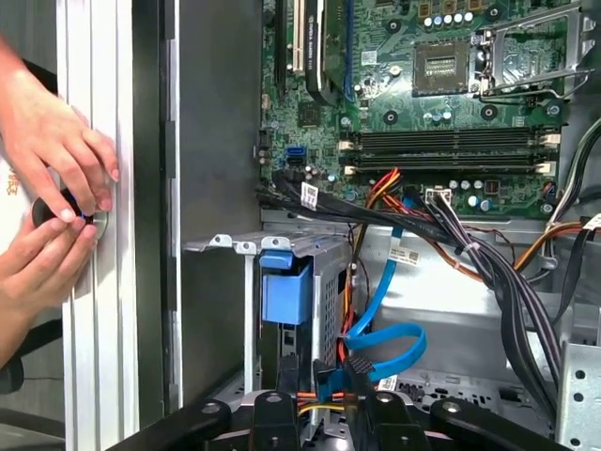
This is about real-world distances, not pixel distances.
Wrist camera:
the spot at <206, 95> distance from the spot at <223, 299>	15.8 centimeters
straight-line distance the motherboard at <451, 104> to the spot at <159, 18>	22.0 centimeters
